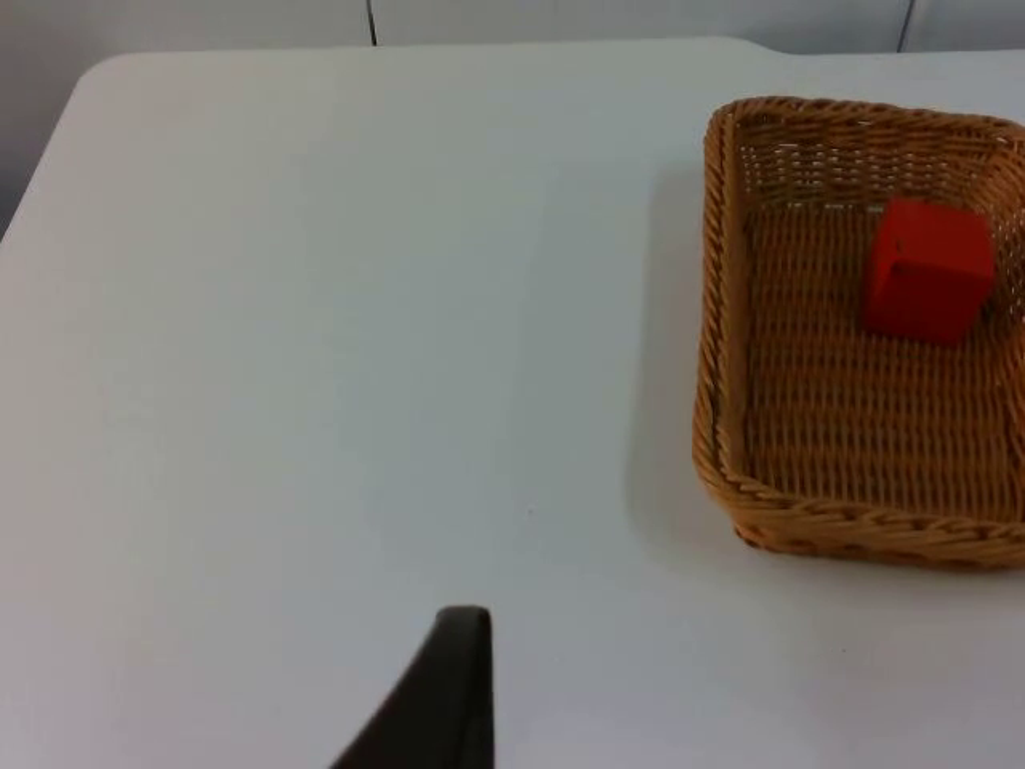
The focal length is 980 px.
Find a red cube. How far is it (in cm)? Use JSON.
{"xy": [931, 263], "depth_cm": 48.4}
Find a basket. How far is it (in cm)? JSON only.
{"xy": [849, 441], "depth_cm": 48.5}
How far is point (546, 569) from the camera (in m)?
0.454
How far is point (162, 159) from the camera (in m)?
0.662
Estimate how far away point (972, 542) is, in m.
0.390
